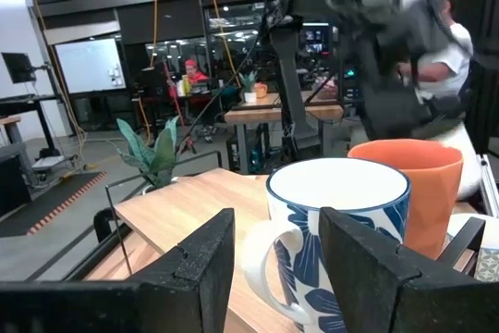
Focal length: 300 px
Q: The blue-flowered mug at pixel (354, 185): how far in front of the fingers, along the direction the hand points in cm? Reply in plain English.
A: The gripper's remaining advance to be level with the blue-flowered mug at pixel (354, 185) is 6.3 cm.
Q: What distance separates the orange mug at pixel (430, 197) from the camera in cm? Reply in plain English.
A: The range from the camera to the orange mug at pixel (430, 197) is 21.8 cm.
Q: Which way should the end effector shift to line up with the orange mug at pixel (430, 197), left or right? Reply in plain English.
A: Aligning the TCP with the orange mug at pixel (430, 197) requires a shift to the right.
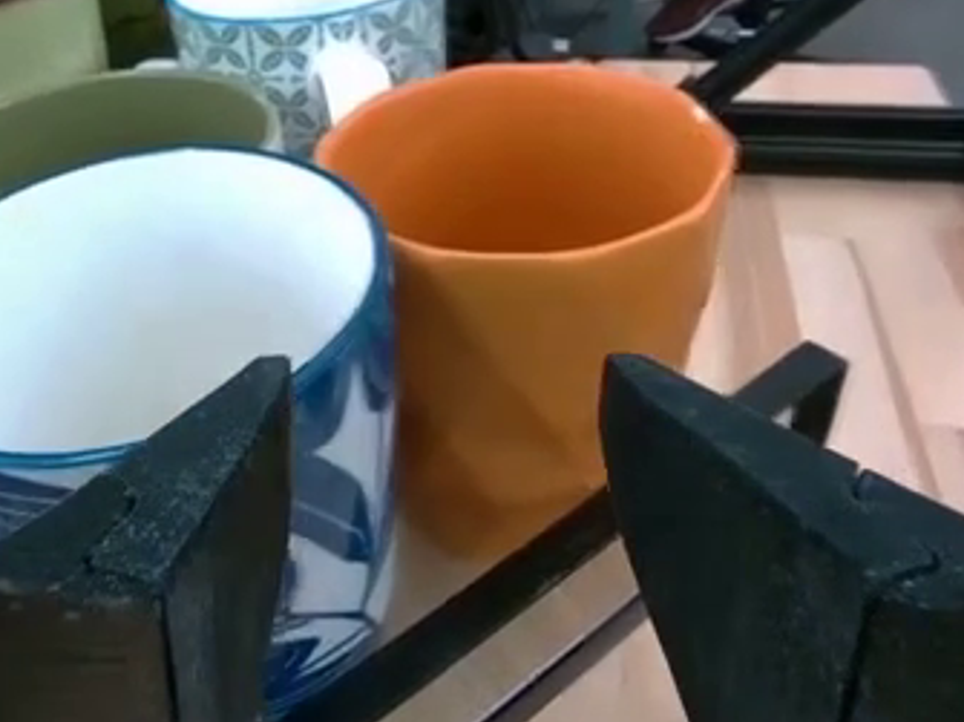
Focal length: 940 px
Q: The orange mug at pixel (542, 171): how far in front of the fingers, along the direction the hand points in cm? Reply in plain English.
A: The gripper's remaining advance to be level with the orange mug at pixel (542, 171) is 13.4 cm.
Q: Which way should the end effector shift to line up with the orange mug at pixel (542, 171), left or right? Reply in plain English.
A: Aligning the TCP with the orange mug at pixel (542, 171) requires a shift to the right.
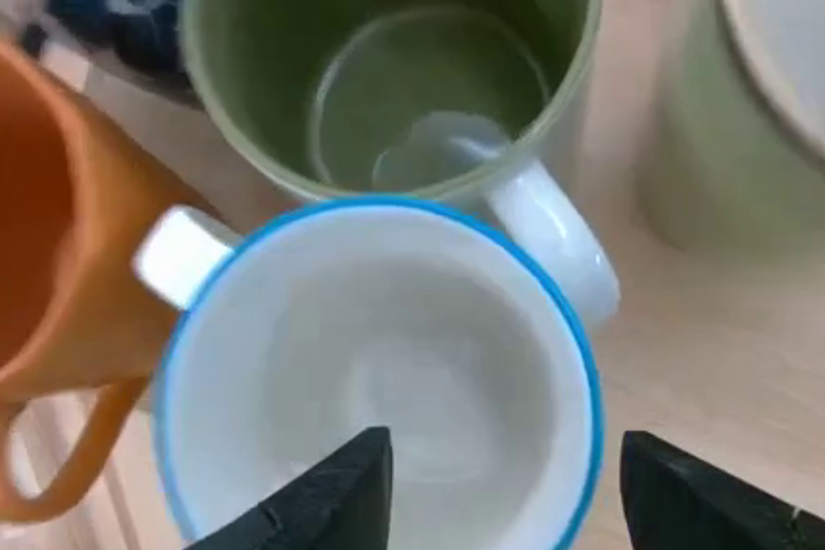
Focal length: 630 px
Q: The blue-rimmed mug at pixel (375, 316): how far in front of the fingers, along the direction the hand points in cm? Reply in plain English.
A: The gripper's remaining advance to be level with the blue-rimmed mug at pixel (375, 316) is 2.7 cm.
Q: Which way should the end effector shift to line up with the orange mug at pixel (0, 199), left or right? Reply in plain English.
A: Aligning the TCP with the orange mug at pixel (0, 199) requires a shift to the left.
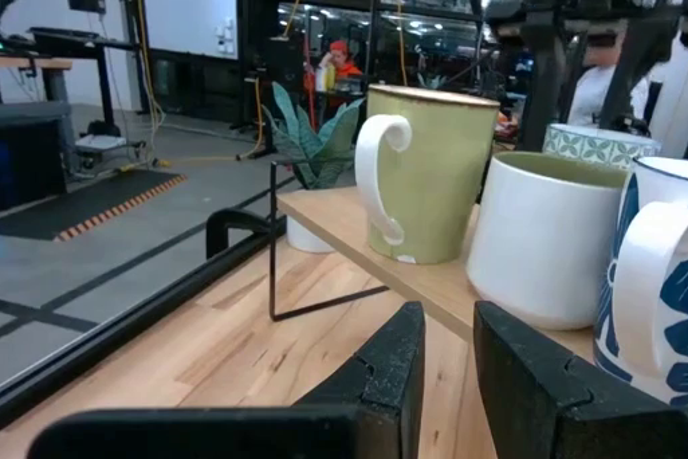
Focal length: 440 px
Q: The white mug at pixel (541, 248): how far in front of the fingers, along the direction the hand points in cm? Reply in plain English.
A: The gripper's remaining advance to be level with the white mug at pixel (541, 248) is 12.5 cm.
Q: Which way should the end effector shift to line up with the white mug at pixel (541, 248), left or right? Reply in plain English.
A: Aligning the TCP with the white mug at pixel (541, 248) requires a shift to the right.
